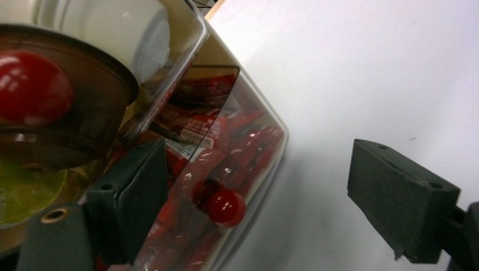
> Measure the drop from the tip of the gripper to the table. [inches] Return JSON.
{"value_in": 2.3}
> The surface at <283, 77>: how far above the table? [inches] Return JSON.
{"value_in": 0.0}
